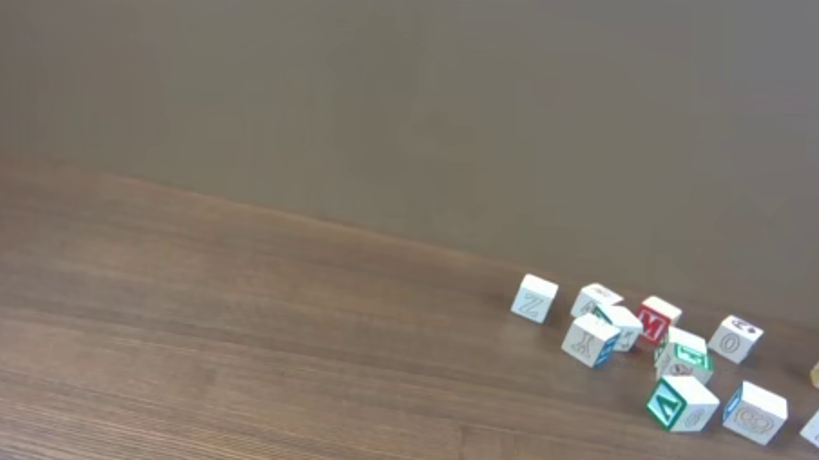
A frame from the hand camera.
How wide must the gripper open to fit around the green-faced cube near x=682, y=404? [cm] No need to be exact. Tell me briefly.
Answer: That'd be about 4 cm.
